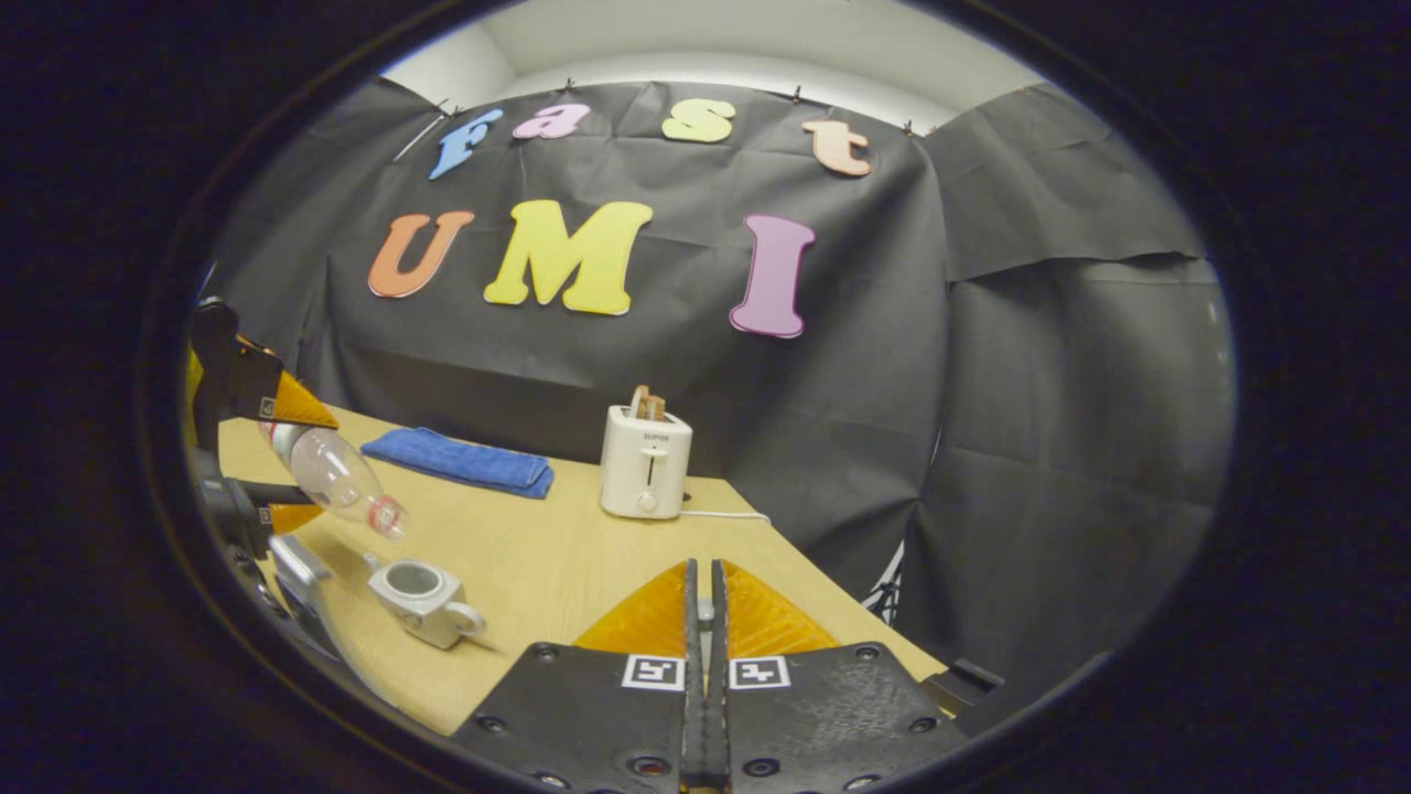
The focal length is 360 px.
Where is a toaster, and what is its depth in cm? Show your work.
Position in the image: (646, 461)
Edge pixels: (602, 458), (685, 469)
Size in pixels = √((685 - 602)² + (469 - 458)²) = 84 px
Real size ≈ 12.8 cm
Distance from the camera = focal length × real size / size in pixels = 360 × 12.8 / 84 = 54.9 cm
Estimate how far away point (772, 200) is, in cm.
65.6
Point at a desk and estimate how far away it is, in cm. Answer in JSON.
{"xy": [573, 551], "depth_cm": 39.9}
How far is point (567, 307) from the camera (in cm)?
68.3
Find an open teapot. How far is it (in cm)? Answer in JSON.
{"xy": [424, 596], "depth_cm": 15.9}
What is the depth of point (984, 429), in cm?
54.9
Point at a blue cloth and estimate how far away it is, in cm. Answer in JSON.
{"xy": [463, 461], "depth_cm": 53.8}
